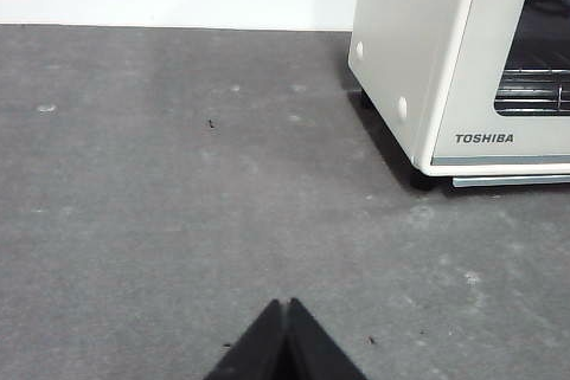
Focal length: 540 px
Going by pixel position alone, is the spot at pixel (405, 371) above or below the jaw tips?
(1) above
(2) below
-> (2) below
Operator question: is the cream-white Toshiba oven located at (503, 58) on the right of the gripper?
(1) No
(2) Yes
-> (2) Yes
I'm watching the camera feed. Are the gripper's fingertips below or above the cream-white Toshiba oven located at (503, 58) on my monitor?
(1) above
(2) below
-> (2) below
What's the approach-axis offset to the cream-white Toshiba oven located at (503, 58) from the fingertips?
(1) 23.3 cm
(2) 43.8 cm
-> (1) 23.3 cm
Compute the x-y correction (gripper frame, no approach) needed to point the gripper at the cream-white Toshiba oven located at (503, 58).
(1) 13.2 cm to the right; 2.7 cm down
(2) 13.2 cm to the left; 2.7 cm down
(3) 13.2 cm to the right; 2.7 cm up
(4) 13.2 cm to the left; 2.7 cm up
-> (3) 13.2 cm to the right; 2.7 cm up
